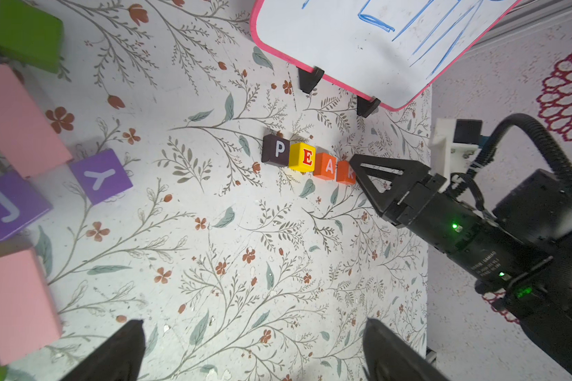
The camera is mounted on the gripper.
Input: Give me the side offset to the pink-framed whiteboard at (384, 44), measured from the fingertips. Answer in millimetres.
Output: Just about 157 millimetres to the right.
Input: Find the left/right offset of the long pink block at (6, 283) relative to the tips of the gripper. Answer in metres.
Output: Maybe 0.154 metres to the left.
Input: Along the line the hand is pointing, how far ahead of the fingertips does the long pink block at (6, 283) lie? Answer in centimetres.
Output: Looks like 4.1 centimetres.
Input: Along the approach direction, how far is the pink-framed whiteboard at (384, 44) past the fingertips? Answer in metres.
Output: Looks like 0.279 metres.
